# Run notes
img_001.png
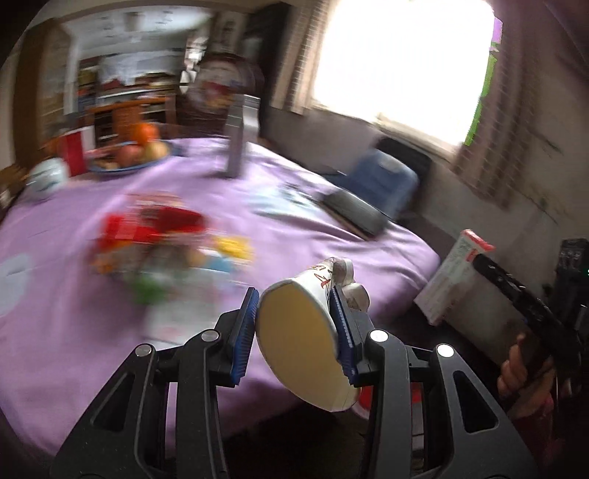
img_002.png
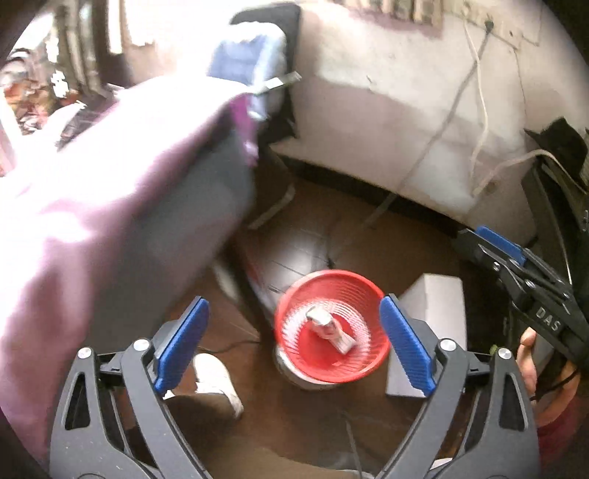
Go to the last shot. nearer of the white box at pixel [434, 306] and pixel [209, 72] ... the white box at pixel [434, 306]
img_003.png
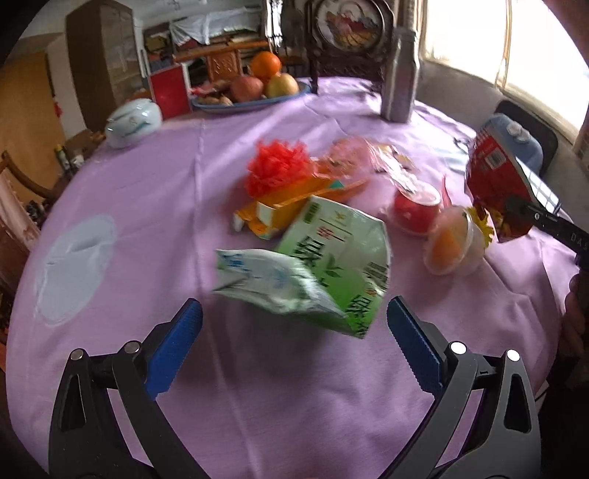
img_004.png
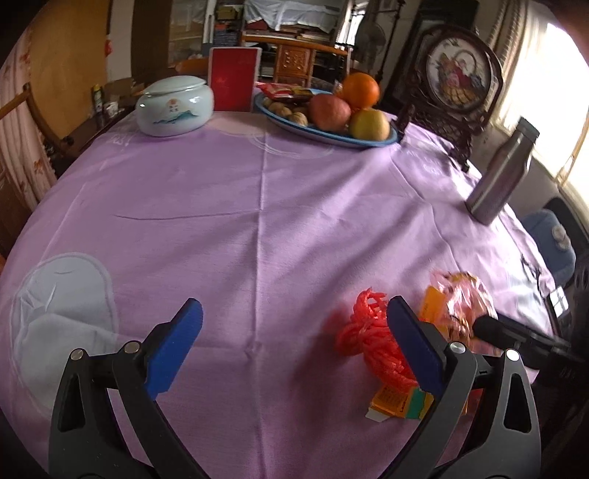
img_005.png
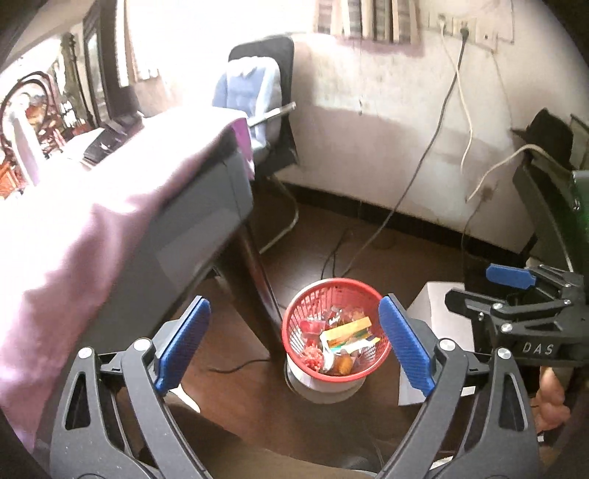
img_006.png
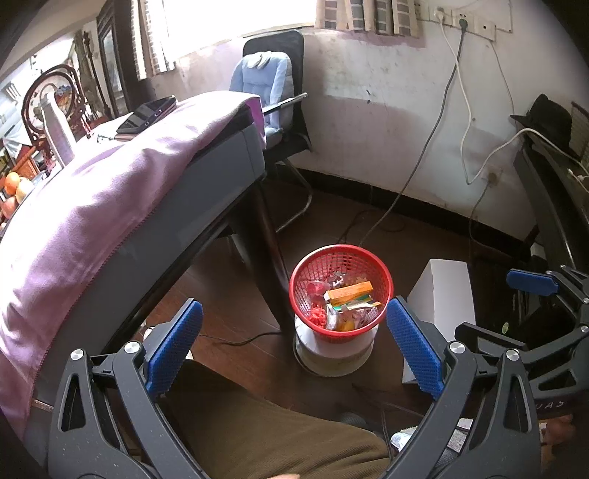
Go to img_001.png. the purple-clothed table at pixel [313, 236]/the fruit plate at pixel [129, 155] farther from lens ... the fruit plate
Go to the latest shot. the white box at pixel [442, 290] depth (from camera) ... 0.582 metres
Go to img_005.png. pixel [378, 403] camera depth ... 0.624 metres
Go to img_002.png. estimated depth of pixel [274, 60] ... 0.518 metres
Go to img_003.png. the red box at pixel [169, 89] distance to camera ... 0.406 metres
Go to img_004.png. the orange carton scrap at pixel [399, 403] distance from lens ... 0.104 metres
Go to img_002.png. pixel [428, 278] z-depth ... 0.607 metres
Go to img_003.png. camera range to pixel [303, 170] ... 0.182 metres
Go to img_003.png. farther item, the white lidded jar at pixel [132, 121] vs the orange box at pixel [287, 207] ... the white lidded jar
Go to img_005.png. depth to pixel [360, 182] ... 1.006 metres
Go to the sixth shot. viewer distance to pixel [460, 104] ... 0.562 metres
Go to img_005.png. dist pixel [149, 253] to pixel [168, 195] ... 0.047 metres
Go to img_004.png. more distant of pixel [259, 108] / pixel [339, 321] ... pixel [259, 108]
